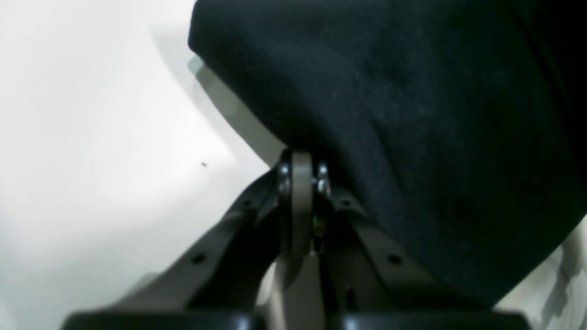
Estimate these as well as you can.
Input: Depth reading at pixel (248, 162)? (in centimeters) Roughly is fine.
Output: 11
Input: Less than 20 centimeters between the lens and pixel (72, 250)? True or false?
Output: True
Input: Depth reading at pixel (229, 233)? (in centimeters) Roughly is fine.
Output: 7
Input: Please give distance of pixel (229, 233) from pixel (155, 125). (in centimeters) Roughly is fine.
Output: 7
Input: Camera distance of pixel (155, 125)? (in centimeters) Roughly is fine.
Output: 11
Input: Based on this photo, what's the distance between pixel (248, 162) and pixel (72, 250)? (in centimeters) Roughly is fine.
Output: 8
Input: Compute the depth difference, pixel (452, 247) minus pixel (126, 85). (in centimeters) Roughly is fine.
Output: 2
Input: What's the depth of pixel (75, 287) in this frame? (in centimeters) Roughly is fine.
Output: 9
